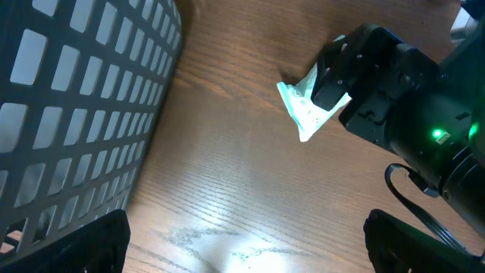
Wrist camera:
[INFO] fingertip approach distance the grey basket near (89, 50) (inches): 3.8
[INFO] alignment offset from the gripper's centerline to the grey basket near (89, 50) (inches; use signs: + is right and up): [-3.9, 2.1]
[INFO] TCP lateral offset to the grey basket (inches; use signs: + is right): -3.9
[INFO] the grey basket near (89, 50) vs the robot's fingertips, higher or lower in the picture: higher
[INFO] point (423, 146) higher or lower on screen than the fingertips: higher
